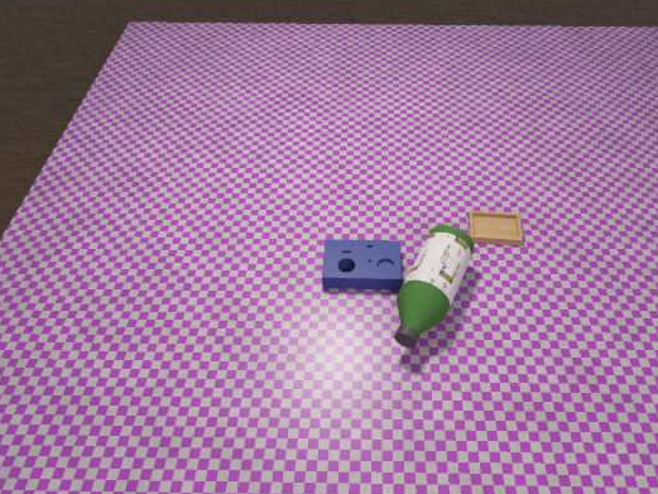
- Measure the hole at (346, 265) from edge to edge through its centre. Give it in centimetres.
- 2.5 centimetres
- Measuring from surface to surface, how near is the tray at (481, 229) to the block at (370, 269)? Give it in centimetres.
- 10.9 centimetres
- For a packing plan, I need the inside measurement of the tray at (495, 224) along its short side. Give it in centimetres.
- 4.7 centimetres
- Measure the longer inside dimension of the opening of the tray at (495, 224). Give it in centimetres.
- 6.9 centimetres
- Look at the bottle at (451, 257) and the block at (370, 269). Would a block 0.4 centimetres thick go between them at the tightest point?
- yes
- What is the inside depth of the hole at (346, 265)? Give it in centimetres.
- 2.4 centimetres
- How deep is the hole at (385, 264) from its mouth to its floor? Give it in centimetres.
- 0.6 centimetres
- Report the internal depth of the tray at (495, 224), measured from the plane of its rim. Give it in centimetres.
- 0.8 centimetres
